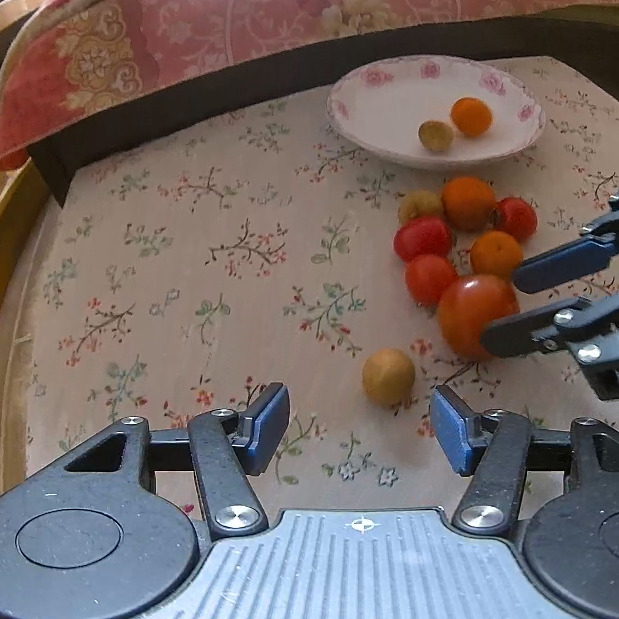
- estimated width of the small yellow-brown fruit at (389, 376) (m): 0.025
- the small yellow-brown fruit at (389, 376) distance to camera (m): 0.190
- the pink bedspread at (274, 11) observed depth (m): 0.323
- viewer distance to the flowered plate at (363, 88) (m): 0.348
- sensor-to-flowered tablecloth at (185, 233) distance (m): 0.279
